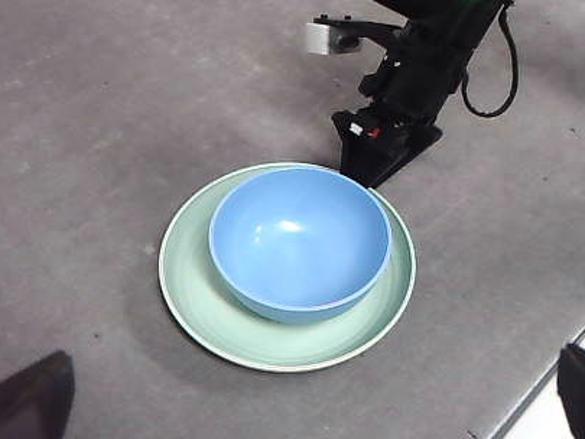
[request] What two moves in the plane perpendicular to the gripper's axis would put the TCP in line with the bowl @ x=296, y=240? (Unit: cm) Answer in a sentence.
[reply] In the gripper's own frame, pointing the fingers straight at the bowl @ x=296, y=240 calls for a shift of 1.9 cm left and 14.6 cm down.
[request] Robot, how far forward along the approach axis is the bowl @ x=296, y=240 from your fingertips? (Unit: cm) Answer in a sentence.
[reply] The approach depth from the fingertips to the bowl @ x=296, y=240 is about 39.8 cm.
